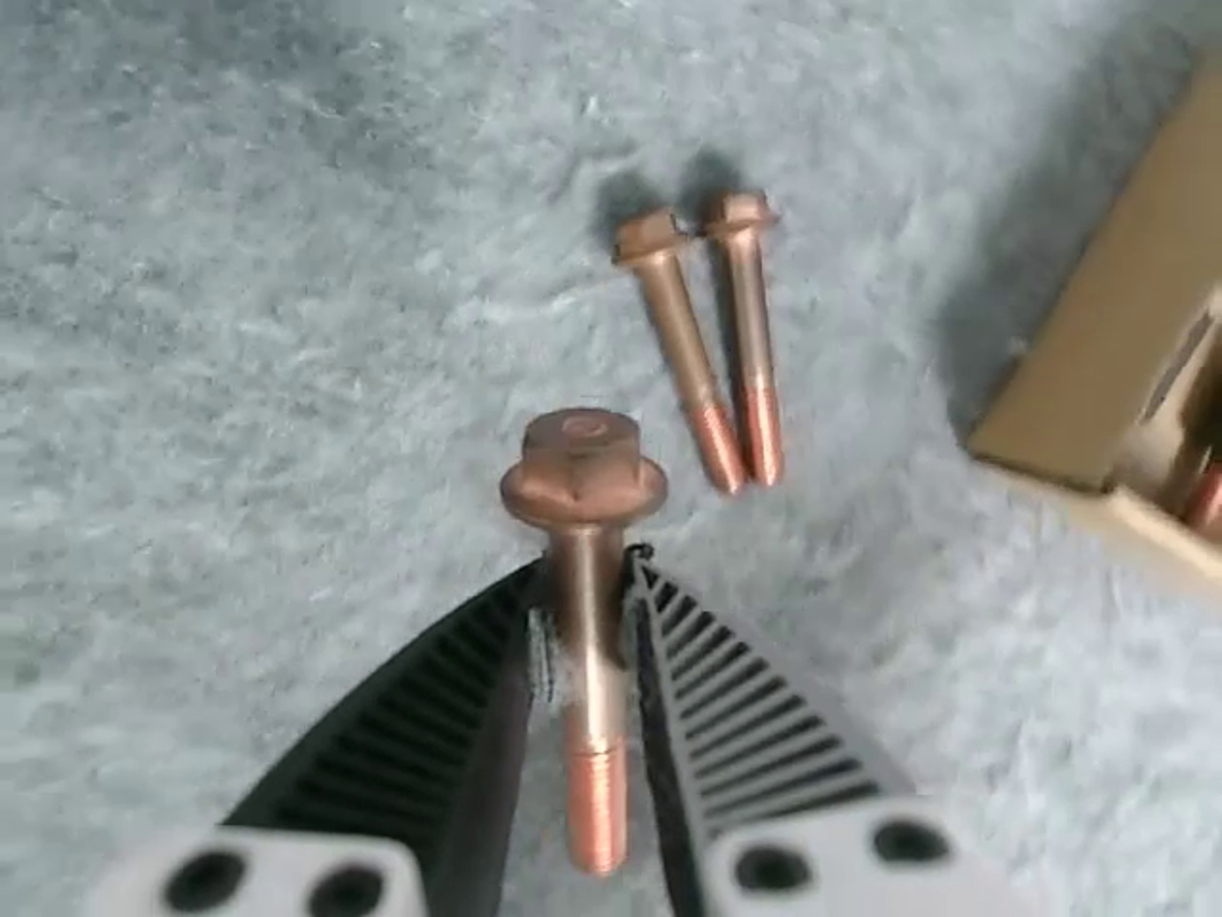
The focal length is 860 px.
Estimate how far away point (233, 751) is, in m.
0.219
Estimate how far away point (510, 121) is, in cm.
20.4
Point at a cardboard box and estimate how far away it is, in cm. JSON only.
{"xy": [1093, 425], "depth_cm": 20.4}
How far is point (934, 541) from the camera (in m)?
0.243
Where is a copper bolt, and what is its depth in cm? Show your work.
Position in the image: (652, 239)
Edge pixels: (639, 219), (740, 452)
Span in the image = √((740 - 639)² + (452 - 219)²) = 254 px
Actual span ≈ 6.5 cm
Distance from the camera = focal length × actual span / span in the image = 860 × 6.5 / 254 = 22.0 cm
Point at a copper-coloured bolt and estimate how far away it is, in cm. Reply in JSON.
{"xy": [583, 478], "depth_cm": 11.0}
